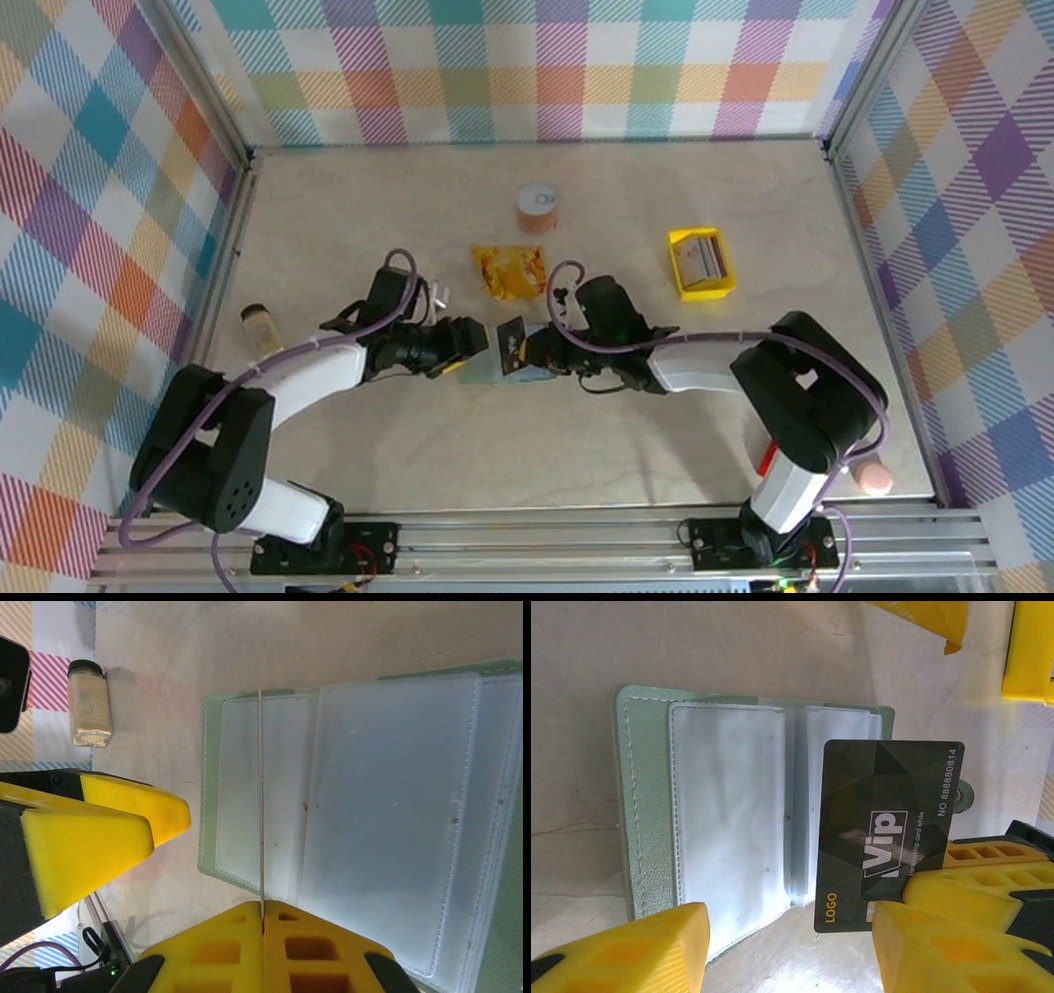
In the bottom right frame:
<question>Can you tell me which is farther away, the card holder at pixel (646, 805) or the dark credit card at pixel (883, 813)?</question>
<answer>the dark credit card</answer>
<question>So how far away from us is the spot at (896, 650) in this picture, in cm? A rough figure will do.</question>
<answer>approximately 19 centimetres</answer>
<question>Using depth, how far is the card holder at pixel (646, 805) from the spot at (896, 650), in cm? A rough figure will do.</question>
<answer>approximately 17 centimetres</answer>
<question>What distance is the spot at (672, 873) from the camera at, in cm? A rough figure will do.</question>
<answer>approximately 11 centimetres</answer>
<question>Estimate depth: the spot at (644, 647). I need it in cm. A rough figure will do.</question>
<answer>approximately 10 centimetres</answer>
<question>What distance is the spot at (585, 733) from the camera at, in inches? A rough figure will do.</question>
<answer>approximately 4 inches</answer>
